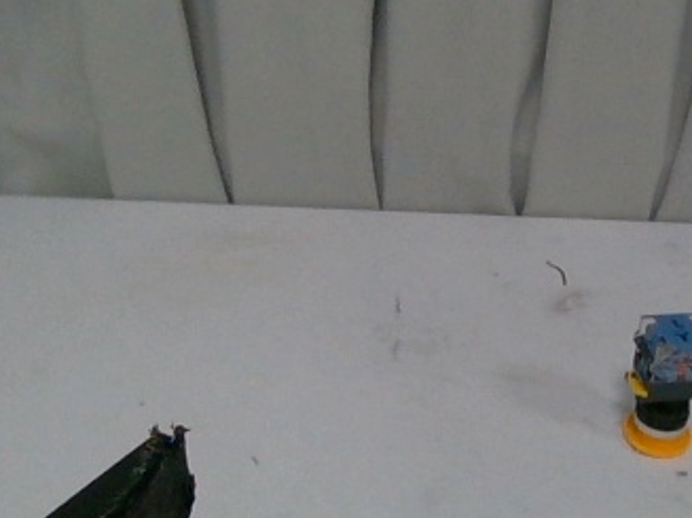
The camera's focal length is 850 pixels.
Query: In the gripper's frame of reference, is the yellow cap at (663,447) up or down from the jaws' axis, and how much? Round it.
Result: The gripper should go 25 centimetres down.
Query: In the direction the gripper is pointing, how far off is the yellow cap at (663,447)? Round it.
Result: Around 27 centimetres to go.
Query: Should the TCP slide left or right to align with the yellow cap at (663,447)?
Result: right
